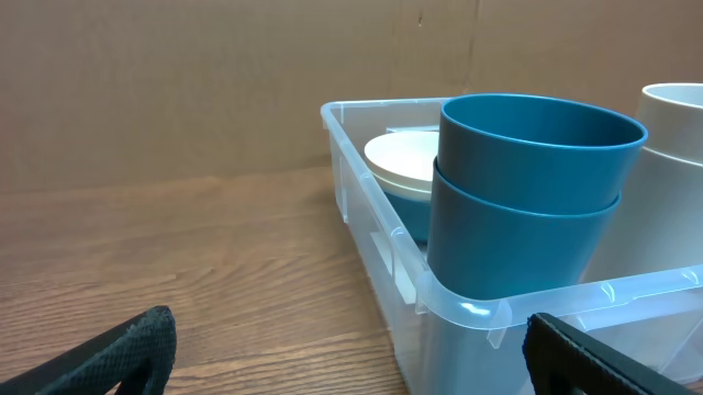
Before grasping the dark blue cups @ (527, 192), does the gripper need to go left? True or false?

False.

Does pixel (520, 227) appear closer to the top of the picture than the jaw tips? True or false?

True.

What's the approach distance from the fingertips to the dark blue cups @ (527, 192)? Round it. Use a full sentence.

Projected onto the approach axis, the distance from the fingertips to the dark blue cups @ (527, 192) comes to 6 cm.

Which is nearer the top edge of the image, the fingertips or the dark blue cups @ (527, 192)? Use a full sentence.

The dark blue cups @ (527, 192) is closer to the top edge than the fingertips.

